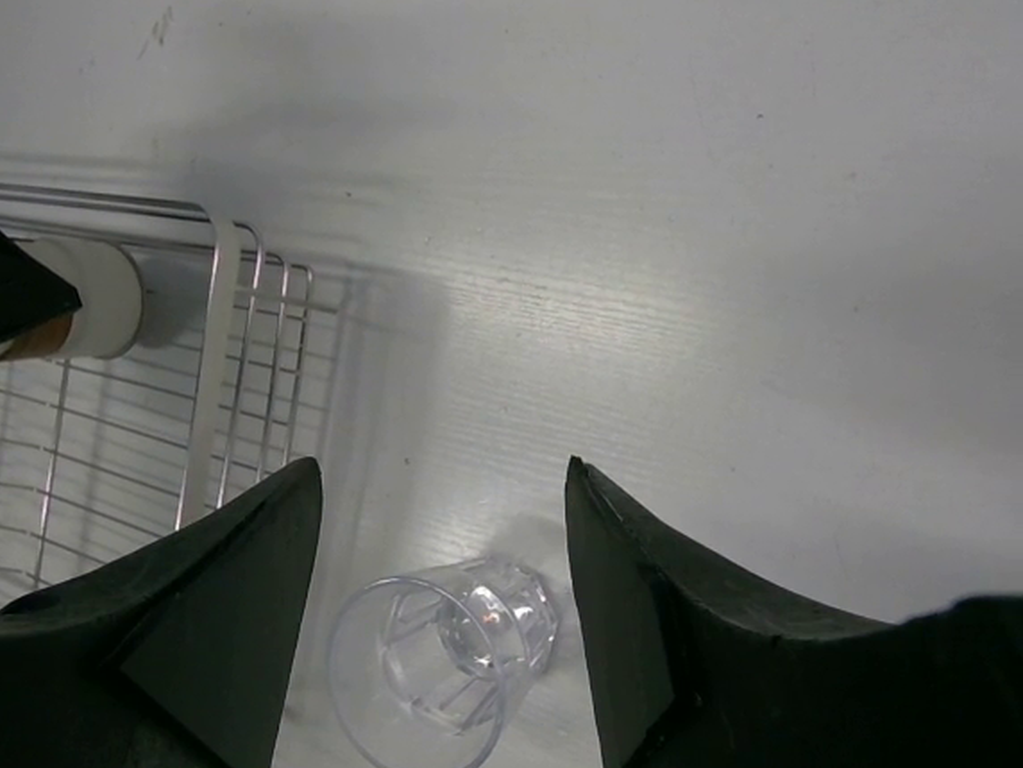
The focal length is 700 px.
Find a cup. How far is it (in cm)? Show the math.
Location: (440, 648)
Edges: (366, 758), (495, 558)
Span in pixels = √((495 - 366)² + (758 - 558)²) = 238 px
Actual span ≈ 11.4 cm
Depth = focal length × actual span / span in pixels = 700 × 11.4 / 238 = 33.5 cm
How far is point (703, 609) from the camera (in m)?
0.071
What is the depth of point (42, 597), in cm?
7.9
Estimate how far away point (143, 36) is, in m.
0.483
